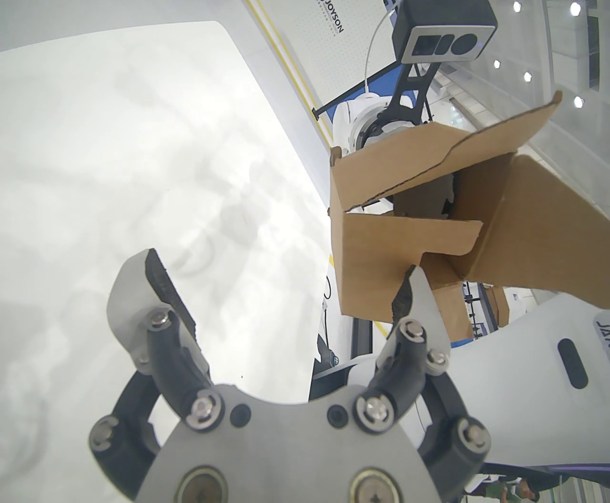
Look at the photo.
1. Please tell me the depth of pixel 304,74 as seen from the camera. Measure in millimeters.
That's 2495 millimeters.
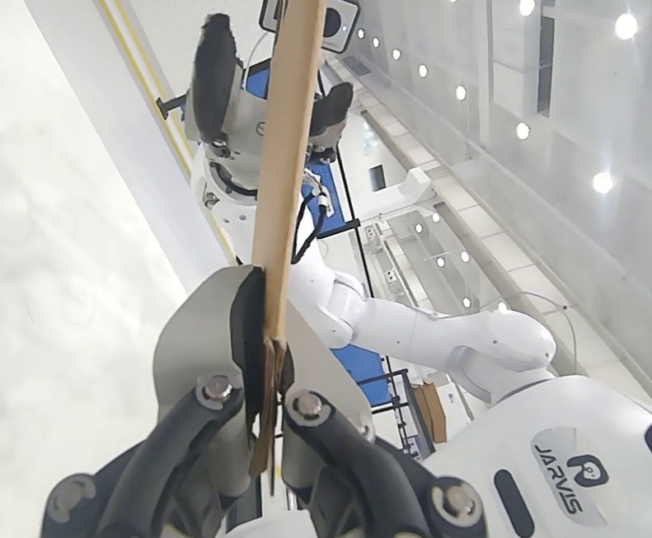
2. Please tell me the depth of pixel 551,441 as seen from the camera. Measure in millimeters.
That's 429 millimeters.
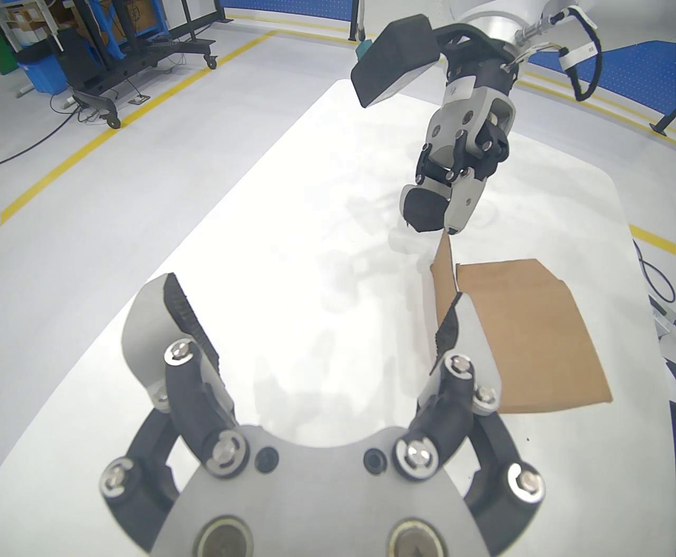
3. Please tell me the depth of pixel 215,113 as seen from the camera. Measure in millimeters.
That's 1582 millimeters.
